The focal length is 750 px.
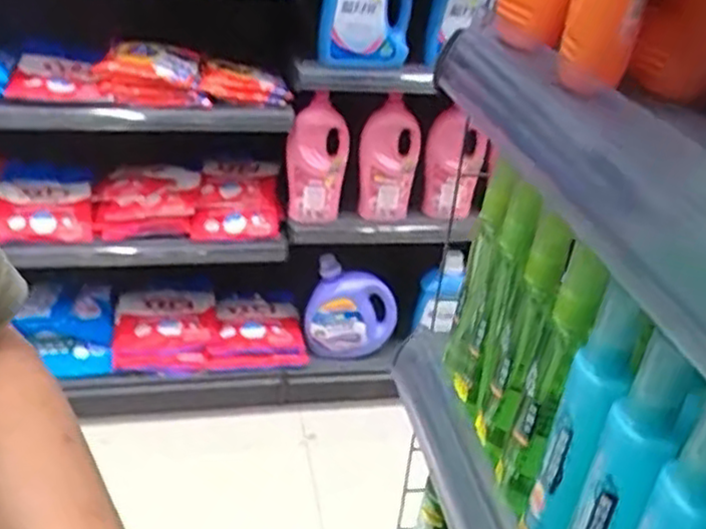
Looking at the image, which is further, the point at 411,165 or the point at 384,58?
the point at 411,165

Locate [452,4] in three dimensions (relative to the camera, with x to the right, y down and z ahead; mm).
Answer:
(195, -508, 1464)

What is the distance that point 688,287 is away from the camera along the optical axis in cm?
25.9

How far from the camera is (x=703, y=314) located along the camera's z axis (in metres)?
0.251

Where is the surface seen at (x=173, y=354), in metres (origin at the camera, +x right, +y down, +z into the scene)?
(-0.436, 0.219, 1.822)

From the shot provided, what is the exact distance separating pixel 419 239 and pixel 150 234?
0.632 m

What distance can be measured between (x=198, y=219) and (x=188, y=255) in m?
0.086

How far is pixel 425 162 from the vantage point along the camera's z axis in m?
1.722

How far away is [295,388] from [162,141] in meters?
0.716

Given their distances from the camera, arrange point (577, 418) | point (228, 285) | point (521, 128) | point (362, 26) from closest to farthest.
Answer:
point (577, 418)
point (521, 128)
point (362, 26)
point (228, 285)

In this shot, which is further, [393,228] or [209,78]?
[393,228]

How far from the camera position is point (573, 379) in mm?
365

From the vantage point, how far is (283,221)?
1.765 metres

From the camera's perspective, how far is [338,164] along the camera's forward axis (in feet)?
5.369

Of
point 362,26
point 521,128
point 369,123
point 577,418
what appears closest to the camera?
point 577,418

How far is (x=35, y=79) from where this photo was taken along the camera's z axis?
1.473 meters

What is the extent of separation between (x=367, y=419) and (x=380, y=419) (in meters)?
0.038

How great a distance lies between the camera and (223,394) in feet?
6.427

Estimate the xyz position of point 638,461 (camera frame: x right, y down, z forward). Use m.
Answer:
(0.122, 0.084, 0.321)

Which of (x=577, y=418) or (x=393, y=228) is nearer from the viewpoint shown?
(x=577, y=418)

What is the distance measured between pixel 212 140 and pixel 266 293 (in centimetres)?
43.6

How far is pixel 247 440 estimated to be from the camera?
1986 millimetres

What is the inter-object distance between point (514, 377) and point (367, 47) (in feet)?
3.765
